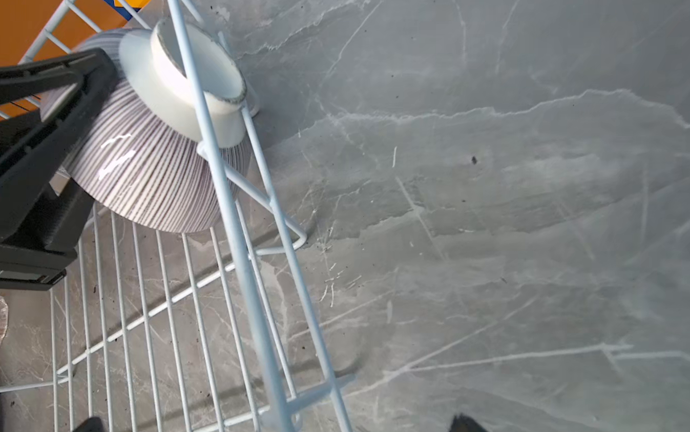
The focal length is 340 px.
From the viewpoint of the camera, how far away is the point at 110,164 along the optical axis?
13.6 centimetres

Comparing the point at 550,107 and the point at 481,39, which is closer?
the point at 550,107

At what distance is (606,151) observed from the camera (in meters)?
0.180

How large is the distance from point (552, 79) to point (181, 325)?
26.8cm

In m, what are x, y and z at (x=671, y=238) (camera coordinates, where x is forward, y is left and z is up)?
(0.165, -0.126, -0.009)

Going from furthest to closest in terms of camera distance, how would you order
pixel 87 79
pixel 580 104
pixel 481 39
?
pixel 481 39, pixel 580 104, pixel 87 79

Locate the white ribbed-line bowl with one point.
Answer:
(142, 174)

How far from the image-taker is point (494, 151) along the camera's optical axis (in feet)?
0.644

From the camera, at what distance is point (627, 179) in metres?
0.175

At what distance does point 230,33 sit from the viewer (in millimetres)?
300

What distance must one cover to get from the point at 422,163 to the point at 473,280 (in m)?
0.065

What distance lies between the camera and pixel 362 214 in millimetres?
213

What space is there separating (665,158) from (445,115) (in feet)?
0.293

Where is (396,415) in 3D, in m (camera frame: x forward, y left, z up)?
(0.179, -0.025, -0.095)

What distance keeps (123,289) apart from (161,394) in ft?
0.322

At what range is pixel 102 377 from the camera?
0.260 m

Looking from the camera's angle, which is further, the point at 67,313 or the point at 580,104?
the point at 67,313

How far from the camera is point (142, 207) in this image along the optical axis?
14.4 centimetres

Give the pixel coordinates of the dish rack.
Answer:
(258, 312)
